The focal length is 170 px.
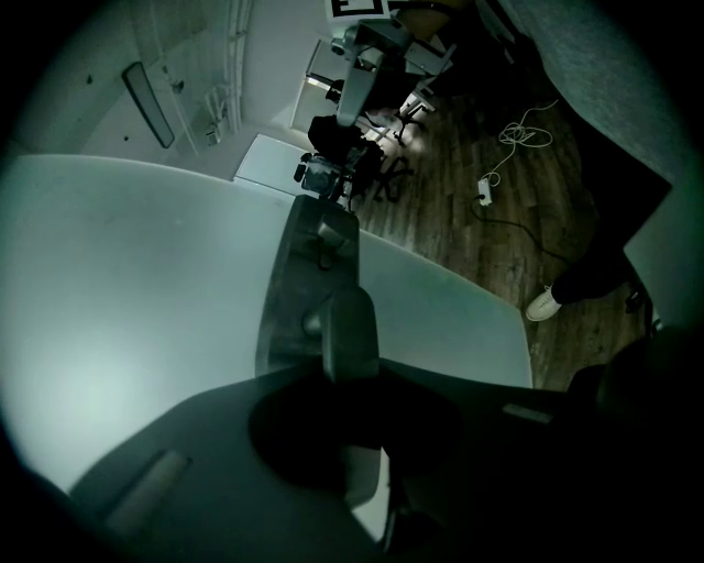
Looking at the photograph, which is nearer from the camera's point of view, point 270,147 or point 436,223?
point 436,223

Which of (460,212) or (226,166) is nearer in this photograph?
(460,212)

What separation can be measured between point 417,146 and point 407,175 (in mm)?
396

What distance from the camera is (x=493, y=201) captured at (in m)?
0.787

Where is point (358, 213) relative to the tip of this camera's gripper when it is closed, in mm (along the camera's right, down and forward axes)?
(85, -1075, 2439)

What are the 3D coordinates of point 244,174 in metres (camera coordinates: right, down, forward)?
(-1.929, -1.862, 2.387)

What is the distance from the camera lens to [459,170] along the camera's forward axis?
1031mm

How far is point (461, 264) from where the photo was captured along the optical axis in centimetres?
93.9

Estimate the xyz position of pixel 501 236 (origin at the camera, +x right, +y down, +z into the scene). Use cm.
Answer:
(83.8, -23.0, 73.5)

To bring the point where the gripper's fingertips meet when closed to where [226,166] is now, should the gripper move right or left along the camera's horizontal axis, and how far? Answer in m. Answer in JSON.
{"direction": "left", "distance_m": 2.268}

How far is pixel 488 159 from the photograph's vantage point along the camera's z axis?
80.6cm

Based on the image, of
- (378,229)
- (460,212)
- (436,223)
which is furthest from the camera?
(378,229)

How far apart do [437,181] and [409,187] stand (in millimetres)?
362

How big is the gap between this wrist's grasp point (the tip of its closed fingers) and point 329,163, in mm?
2843

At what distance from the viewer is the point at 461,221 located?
3.218 feet

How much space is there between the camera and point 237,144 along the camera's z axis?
2.235 meters

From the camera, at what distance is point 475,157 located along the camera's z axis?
2.959ft

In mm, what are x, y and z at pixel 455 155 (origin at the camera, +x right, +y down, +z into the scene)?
(866, -1022, 1064)

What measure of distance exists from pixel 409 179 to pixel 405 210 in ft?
1.267

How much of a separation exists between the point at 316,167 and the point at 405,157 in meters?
1.399

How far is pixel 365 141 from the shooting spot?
1436 mm

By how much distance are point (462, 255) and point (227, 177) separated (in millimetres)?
3584

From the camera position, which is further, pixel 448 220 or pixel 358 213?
pixel 358 213

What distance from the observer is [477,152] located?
882 mm

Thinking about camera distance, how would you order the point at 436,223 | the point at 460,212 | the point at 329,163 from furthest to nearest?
the point at 329,163, the point at 436,223, the point at 460,212

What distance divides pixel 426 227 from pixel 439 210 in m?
0.169
